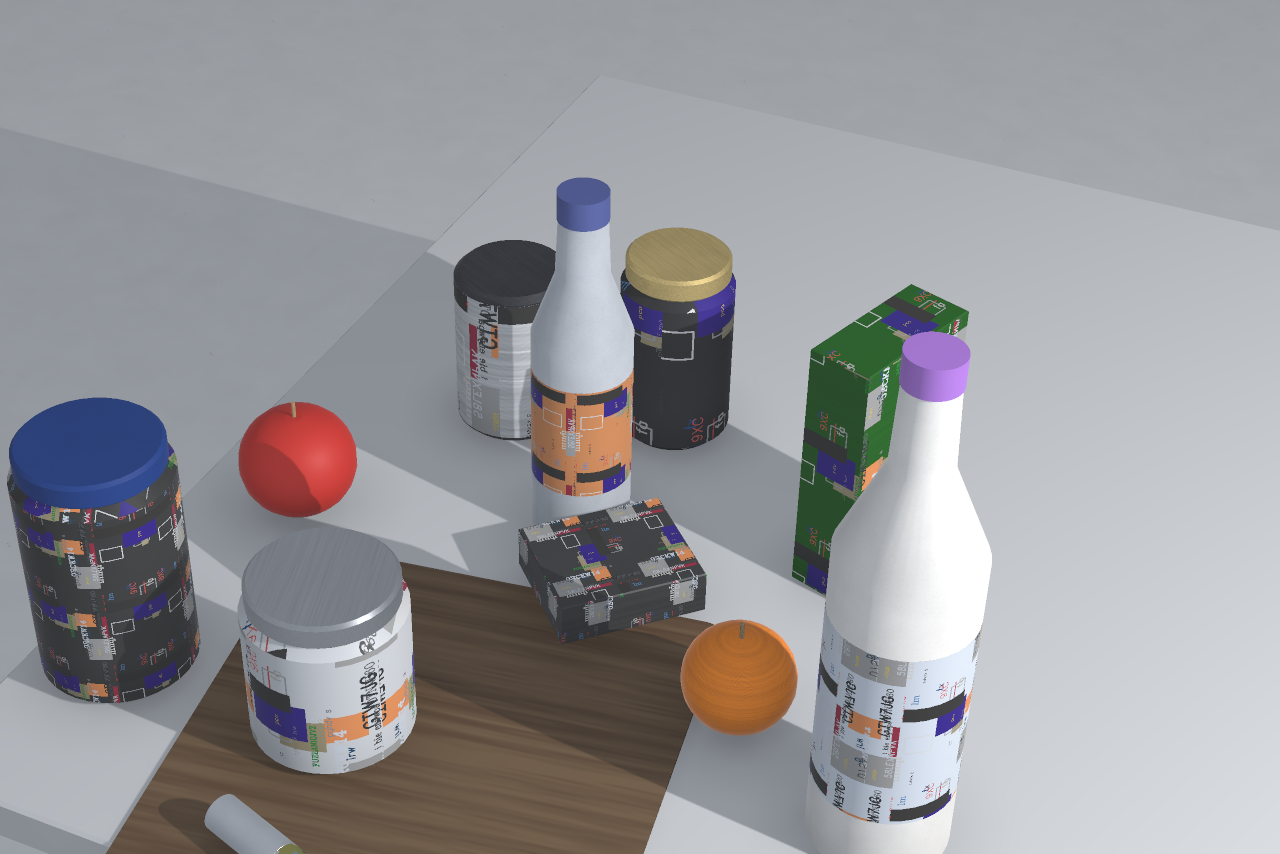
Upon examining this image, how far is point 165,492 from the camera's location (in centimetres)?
114.4

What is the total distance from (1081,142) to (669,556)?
6.395 feet

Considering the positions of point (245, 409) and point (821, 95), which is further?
point (821, 95)

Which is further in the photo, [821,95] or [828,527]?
[821,95]

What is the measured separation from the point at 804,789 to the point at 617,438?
0.241 m

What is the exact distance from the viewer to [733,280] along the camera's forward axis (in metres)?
1.357

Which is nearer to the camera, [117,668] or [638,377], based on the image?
[117,668]

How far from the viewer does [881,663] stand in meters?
1.030

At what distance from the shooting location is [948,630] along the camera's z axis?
101.8 centimetres

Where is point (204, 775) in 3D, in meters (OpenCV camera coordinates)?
(-0.231, 0.185, 1.160)

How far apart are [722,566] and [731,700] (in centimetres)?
16.4

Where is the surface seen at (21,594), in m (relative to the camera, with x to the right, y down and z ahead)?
(-0.637, 0.172, 2.253)

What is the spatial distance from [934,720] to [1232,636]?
296mm

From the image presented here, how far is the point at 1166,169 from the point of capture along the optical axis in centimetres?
300.7

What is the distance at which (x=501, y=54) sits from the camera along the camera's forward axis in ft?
10.614

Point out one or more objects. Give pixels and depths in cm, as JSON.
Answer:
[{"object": "can", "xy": [498, 333], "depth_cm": 135.0}, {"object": "box", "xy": [611, 570], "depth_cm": 125.8}]

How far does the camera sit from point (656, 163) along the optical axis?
1.691 m

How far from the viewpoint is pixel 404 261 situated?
2.777m
